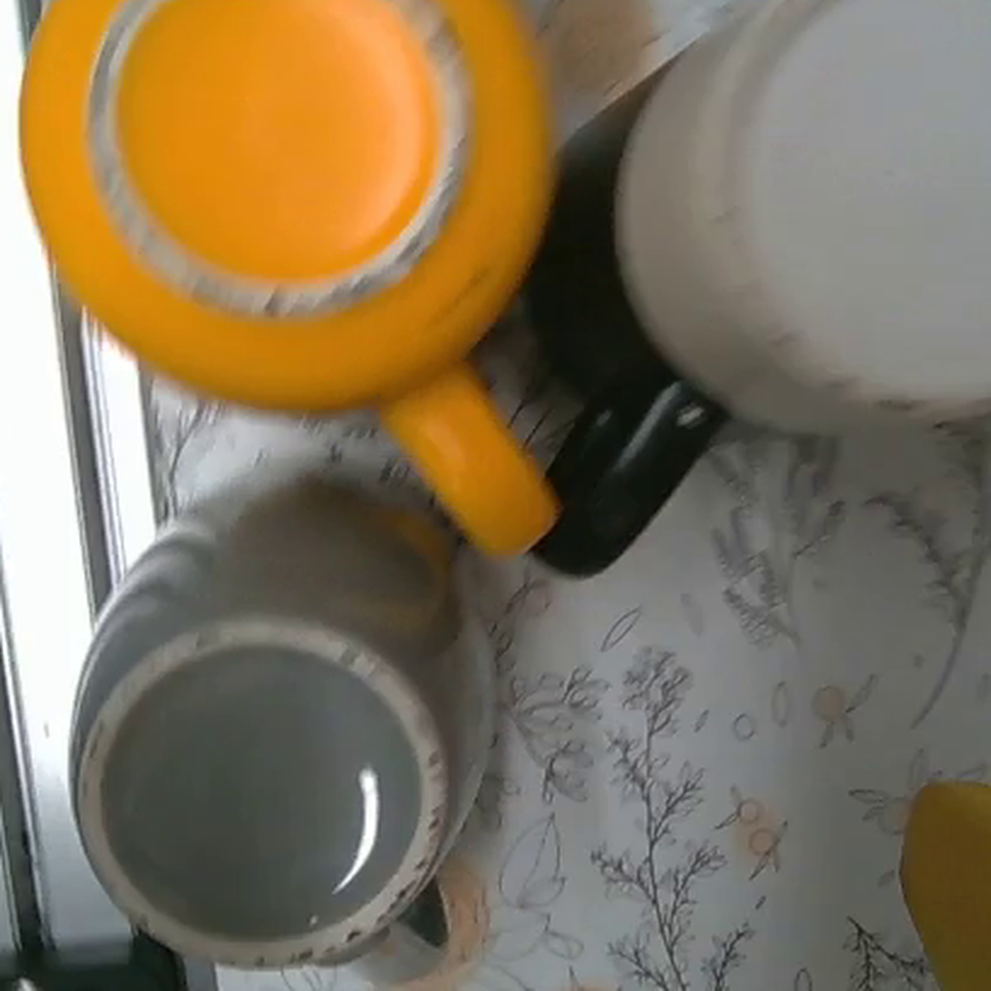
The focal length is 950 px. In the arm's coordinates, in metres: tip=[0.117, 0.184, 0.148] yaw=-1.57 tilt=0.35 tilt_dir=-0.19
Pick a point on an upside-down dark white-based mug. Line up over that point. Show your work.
Upside-down dark white-based mug: at (883, 165)
Spot straight below the gripper: (415, 704)
Offset right in the picture: about 0.066 m
Offset up in the picture: about 0.073 m
Picture right, in the arm's axes = (cos(yaw), sin(yaw)) = (cos(-1.57), sin(-1.57)) = (0.001, -1.000)
Picture up, in the arm's axes = (-sin(yaw), cos(yaw)) = (1.000, 0.001)
Move = offset right * picture right + offset up * picture up = 0.066 * (0.001, -1.000) + 0.073 * (1.000, 0.001) = (0.073, -0.066) m
Goal = tip + move = (0.117, 0.184) + (0.073, -0.066) = (0.190, 0.118) m
Distance to move = sqrt(0.073^2 + (-0.066)^2) = 0.098 m
Lined up before the move (within 0.02 m)? 0.098 >= 0.02, so no
